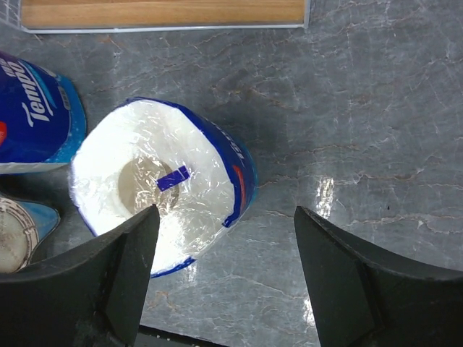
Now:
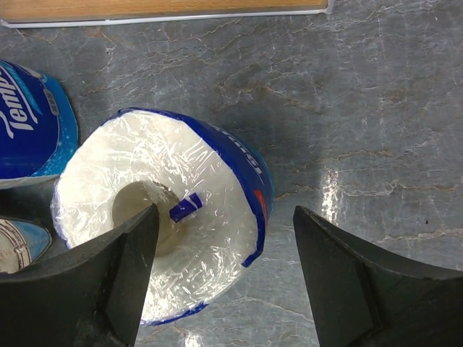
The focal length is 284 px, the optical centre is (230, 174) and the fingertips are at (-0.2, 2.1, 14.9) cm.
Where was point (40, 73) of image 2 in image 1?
[55, 73]
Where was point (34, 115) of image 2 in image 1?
[50, 108]
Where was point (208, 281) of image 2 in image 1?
[195, 239]
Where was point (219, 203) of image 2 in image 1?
[204, 175]
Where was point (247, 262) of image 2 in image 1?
[226, 223]
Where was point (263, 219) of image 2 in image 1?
[240, 189]
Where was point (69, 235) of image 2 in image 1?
[81, 201]
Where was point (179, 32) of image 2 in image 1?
[178, 41]
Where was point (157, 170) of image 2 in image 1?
[155, 148]
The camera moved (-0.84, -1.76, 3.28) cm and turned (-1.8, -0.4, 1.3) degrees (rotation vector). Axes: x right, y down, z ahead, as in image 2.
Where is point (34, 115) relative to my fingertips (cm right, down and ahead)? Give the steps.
Same point in image 1: (50, 108)
Lens distortion: small
Corrected for the turn = (50, 108) rotated by (1.8, 0.4, -1.3) degrees = (50, 103)
Shift in x = 50 - 34 = 16 px
Pixels from centre = 50 - 230 = -180 px
Depth = (focal length * move right - pixels from centre * move ahead) / shift = (284 * (-0.84) - (-180) * 3.28) / 16 = (-238.56 - (-590.4)) / 16 = 351.84 / 16 = 22.0 cm
Right of the camera ~ -15.4 cm
Down from the camera ~ -4.6 cm
From the fingertips = (right, down, depth) - fingertips = (-15.4, -4.6, 22.0) - (-0.2, 2.1, 14.9) = (-15.2, -6.7, 7.1) cm
Between the fingers? no
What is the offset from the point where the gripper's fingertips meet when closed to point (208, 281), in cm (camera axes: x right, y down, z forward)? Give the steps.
Same point in image 1: (195, 239)
Lens distortion: small
Corrected for the turn = (195, 239) rotated by (1.8, 0.4, -1.3) degrees = (199, 230)
Shift in y = 230 - 281 = -51 px
Pixels from centre = 230 - 174 = 56 px
Depth = (focal length * move down - pixels from centre * move ahead) / shift = (284 * (-1.76) - 56 * 3.28) / (-51) = (-499.84 - 183.68) / (-51) = -683.52 / (-51) = 13.4 cm
Right of the camera = (x - centre x) * depth / focal length = (208 - 230) * 13.4 / 284 = -1.0 cm
Down from the camera = (y - centre y) * depth / focal length = (281 - 174) * 13.4 / 284 = 5.0 cm
From the fingertips = (right, down, depth) - fingertips = (-1.0, 5.0, 13.4) - (-0.2, 2.1, 14.9) = (-0.8, 2.9, -1.5) cm
Between the fingers? maybe
